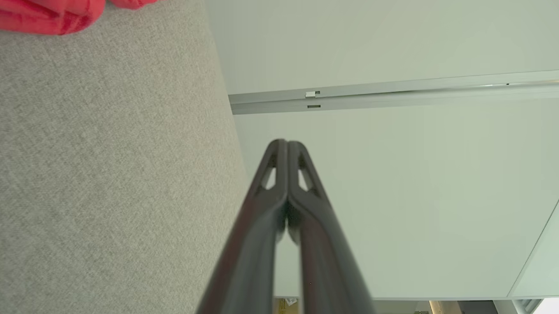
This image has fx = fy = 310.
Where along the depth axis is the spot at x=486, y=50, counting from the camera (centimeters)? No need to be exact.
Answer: About 61 cm.
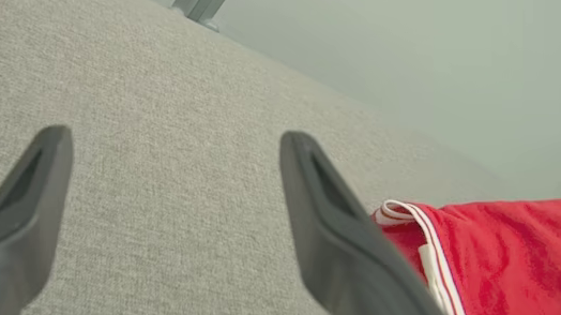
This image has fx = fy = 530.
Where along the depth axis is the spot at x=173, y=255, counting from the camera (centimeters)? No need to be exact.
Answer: About 22 cm.
